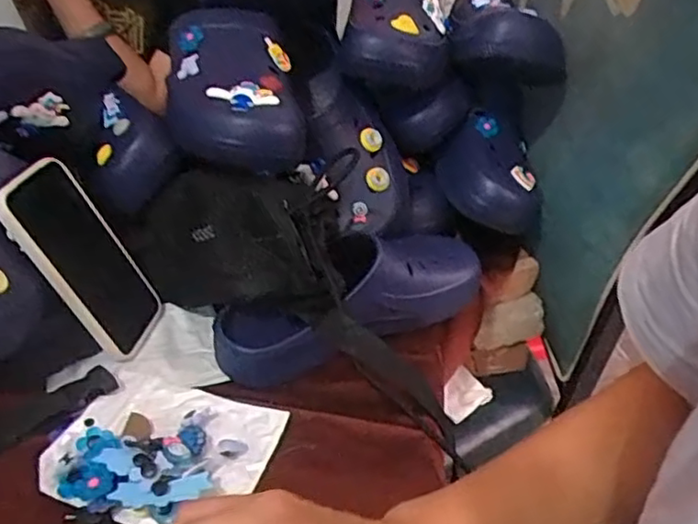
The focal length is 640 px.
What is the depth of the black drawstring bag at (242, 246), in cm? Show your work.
Edges: (118, 232), (336, 232)
True span ~ 19.2 cm
Span in the image = 336 - 118 = 218 px
Depth = focal length * true span / span in the image = 640 * 19.2 / 218 = 56.4 cm
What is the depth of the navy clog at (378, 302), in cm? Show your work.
Edges: (215, 354), (476, 253)
True span ~ 24.8 cm
Span in the image = sqrt((476 - 215)**2 + (354 - 253)**2) = 280 px
Depth = focal length * true span / span in the image = 640 * 24.8 / 280 = 56.7 cm
